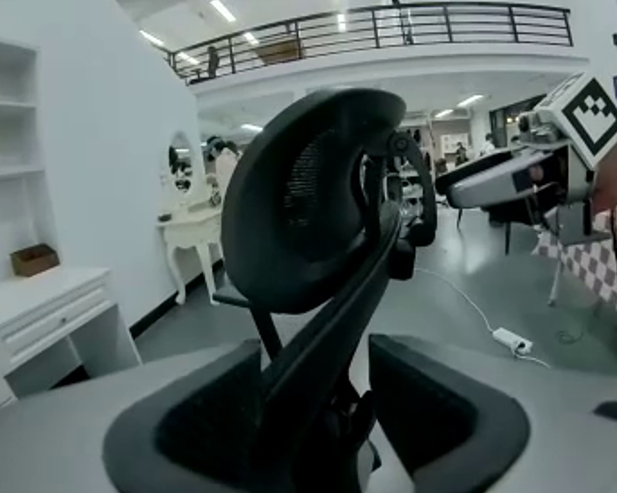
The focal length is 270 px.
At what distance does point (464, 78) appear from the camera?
395.0 centimetres

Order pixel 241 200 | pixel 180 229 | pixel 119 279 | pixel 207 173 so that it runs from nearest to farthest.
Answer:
1. pixel 241 200
2. pixel 119 279
3. pixel 180 229
4. pixel 207 173

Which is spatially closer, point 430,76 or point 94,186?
point 94,186

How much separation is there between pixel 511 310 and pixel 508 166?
196.1 cm

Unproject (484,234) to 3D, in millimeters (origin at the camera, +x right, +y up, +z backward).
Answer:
(2236, 84, -3117)

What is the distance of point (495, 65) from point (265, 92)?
4159mm

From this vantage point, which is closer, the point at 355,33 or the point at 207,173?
the point at 207,173

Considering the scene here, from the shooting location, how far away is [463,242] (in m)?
3.033

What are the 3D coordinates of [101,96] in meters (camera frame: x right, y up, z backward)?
(-1.456, 0.985, -1.424)

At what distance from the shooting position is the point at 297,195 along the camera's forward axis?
17.0 cm

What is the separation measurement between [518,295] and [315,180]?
7.569 feet

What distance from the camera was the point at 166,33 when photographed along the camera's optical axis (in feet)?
17.801

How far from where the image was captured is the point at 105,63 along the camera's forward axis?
138.8 cm

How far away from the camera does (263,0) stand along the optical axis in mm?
5208

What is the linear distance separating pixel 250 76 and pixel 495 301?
16.062ft

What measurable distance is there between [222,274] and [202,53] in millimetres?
5002

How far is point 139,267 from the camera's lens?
195.9 centimetres

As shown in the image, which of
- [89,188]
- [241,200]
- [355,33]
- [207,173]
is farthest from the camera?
[355,33]

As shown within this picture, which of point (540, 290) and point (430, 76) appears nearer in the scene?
point (540, 290)

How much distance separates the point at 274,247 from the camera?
0.172 m

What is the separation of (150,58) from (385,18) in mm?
3992

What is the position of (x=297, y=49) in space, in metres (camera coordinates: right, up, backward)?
(-0.201, 3.571, -4.133)

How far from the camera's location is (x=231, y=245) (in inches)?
6.97
